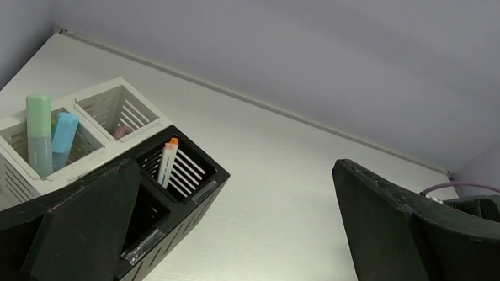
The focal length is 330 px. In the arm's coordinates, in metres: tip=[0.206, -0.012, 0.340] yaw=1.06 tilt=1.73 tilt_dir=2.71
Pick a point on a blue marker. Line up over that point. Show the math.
Blue marker: at (66, 122)
Going straight down, the gripper lands: below the picture
Error right in the picture ≈ -0.129 m
Error up in the picture ≈ 0.182 m
Picture right, in the arm's axes = (cos(yaw), sin(yaw)) = (cos(1.06), sin(1.06)) = (0.489, 0.872)
Picture up, in the arm's axes = (-sin(yaw), cos(yaw)) = (-0.872, 0.489)
Move = error right · picture right + error up · picture up = -0.129 · (0.489, 0.872) + 0.182 · (-0.872, 0.489) = (-0.222, -0.023) m
Target = tip + move = (0.206, -0.012) + (-0.222, -0.023) = (-0.016, -0.035) m
Distance to move = √((-0.222)² + (-0.023)²) = 0.223 m
Lined up to begin with (within 0.02 m)? 0.223 ≥ 0.02, so no
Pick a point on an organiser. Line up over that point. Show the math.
Organiser: at (109, 105)
Going straight down, the gripper lands: below the picture
Error right in the picture ≈ -0.105 m
Error up in the picture ≈ 0.274 m
Picture right, in the arm's axes = (cos(yaw), sin(yaw)) = (cos(1.06), sin(1.06)) = (0.489, 0.872)
Picture up, in the arm's axes = (-sin(yaw), cos(yaw)) = (-0.872, 0.489)
Move = error right · picture right + error up · picture up = -0.105 · (0.489, 0.872) + 0.274 · (-0.872, 0.489) = (-0.290, 0.042) m
Target = tip + move = (0.206, -0.012) + (-0.290, 0.042) = (-0.084, 0.030) m
Distance to move = √((-0.290)² + 0.042²) = 0.293 m
Lined up to begin with (within 0.02 m)? 0.293 ≥ 0.02, so no
